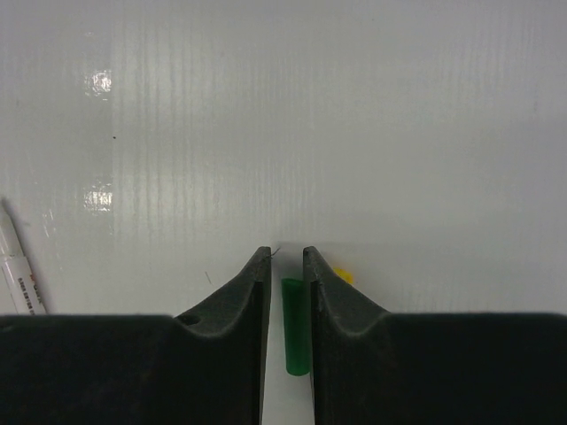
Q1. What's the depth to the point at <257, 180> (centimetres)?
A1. I'd say 15.3 cm.

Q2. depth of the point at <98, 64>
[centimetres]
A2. Roughly 15.6 cm.

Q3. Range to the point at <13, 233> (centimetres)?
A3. About 16.3 cm from the camera.

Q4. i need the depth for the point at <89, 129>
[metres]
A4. I'd estimate 0.159 m.

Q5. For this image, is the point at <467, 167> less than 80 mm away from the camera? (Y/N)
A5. N

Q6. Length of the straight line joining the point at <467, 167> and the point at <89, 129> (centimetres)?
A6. Around 16.8 cm, point to point.

